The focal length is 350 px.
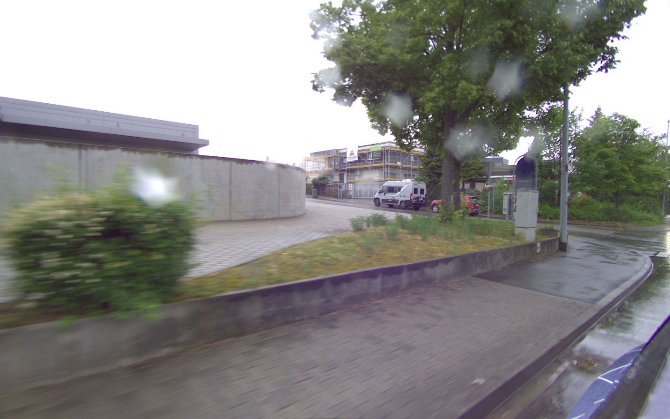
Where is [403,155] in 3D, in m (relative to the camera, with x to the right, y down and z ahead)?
(10.54, -6.94, 49.85)

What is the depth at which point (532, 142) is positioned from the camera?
28.5m

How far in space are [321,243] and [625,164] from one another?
3072cm

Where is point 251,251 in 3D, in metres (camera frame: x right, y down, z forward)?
(-1.43, 0.80, 6.27)

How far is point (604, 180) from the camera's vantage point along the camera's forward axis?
25800 mm

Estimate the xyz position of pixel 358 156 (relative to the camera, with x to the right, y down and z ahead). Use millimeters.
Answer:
(4255, -7060, 52122)

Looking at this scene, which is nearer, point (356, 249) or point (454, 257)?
point (356, 249)

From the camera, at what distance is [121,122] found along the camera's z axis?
33.4m

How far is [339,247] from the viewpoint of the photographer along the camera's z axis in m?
5.66

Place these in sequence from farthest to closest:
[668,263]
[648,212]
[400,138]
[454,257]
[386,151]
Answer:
1. [386,151]
2. [648,212]
3. [400,138]
4. [668,263]
5. [454,257]

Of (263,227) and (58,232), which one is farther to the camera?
(263,227)

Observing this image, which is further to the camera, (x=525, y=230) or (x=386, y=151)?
(x=386, y=151)

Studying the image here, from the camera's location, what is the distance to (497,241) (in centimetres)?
809

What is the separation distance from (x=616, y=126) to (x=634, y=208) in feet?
21.9

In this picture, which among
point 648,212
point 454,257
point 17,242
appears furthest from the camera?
point 648,212

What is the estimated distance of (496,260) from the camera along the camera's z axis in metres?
7.14

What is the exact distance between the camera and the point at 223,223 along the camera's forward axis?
1153 centimetres

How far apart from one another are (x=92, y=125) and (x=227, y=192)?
21310 millimetres

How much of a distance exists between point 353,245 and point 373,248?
0.34 metres

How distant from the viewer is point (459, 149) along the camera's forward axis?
44.7 feet

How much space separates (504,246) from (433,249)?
2.06m

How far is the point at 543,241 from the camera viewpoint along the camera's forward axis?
8.94 metres

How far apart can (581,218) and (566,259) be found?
72.9 feet
